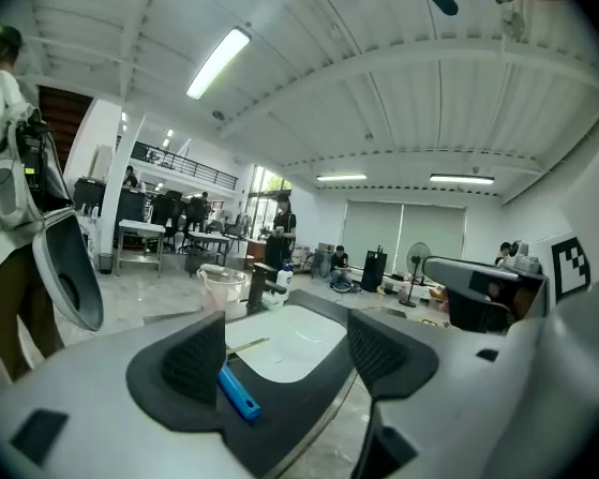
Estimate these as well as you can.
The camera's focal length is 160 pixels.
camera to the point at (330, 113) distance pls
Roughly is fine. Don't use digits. two hundred five centimetres
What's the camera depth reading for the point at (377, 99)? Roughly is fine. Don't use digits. one hundred fifty-six centimetres
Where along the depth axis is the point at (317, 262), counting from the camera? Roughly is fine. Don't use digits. four hundred ninety-nine centimetres
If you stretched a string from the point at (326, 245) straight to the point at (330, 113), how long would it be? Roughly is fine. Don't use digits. four hundred three centimetres
